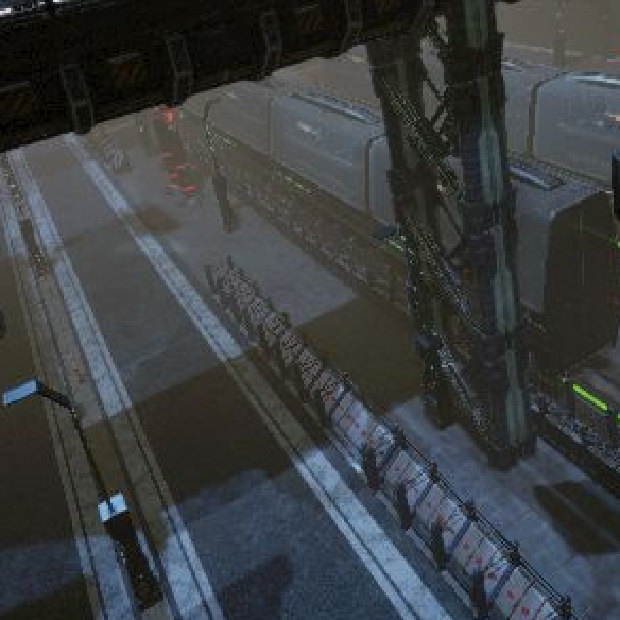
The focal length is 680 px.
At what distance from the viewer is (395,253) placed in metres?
22.8

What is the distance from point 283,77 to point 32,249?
2834 centimetres

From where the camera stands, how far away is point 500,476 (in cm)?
1609

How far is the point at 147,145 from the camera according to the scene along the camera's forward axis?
3929 centimetres

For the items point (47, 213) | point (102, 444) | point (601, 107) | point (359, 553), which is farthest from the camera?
point (47, 213)

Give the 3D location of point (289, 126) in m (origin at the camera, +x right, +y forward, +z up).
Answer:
(-0.84, 28.04, 7.90)

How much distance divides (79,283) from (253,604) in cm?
1674

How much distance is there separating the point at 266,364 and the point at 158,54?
13653 millimetres

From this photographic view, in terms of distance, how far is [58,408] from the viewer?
2145cm

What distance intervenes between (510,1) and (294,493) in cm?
1183

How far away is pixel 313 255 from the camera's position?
1011 inches

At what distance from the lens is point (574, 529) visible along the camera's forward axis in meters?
14.7

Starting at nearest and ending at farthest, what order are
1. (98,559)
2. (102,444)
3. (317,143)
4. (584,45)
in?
(98,559) → (102,444) → (317,143) → (584,45)

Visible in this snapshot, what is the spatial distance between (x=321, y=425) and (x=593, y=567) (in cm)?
693

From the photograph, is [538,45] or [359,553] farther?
[538,45]

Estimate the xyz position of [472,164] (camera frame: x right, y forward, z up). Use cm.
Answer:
(298, 1204, 269)

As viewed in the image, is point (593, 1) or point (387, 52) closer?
point (387, 52)

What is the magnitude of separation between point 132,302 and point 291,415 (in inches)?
375

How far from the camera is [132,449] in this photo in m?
19.3

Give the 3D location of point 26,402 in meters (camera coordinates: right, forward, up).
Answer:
(-8.55, 22.03, -2.54)

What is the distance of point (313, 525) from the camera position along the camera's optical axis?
16.1 metres

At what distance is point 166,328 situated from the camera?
78.4 feet

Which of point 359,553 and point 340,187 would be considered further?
point 340,187
